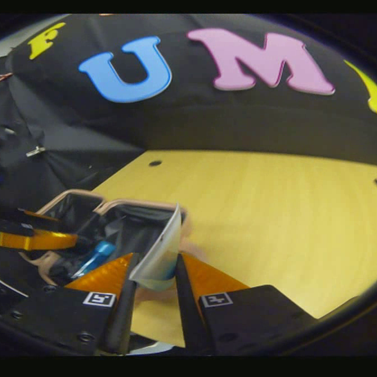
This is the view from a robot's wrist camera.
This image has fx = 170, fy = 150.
<question>In terms of depth, which comes first from the camera: pixel x=256, y=300 or pixel x=120, y=275?</question>
<answer>pixel x=256, y=300</answer>
<question>How much more distant from the viewpoint is pixel x=163, y=186 than pixel x=70, y=300 in centimeters?</question>
<answer>50.3 cm</answer>
<question>Looking at this photo, what's the depth of pixel x=215, y=188 in centimeters?</question>
<answer>49.1 cm</answer>
<question>What is the depth value of pixel x=161, y=140 in centimeters?</question>
<answer>71.0 cm</answer>
